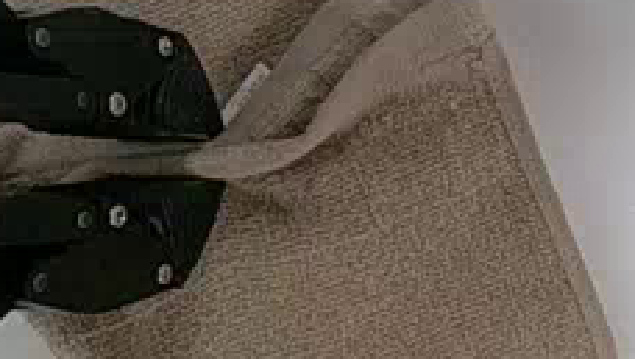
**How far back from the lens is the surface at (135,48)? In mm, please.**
Estimated at 167mm.

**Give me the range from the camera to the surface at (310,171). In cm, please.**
Around 21.5cm.

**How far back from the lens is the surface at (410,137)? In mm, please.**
The camera is 217mm from the surface at (410,137).

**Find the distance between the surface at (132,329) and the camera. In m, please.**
Its depth is about 0.213m.

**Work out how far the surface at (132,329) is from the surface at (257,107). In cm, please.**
Estimated: 8.4cm.

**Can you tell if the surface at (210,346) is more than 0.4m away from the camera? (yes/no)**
no

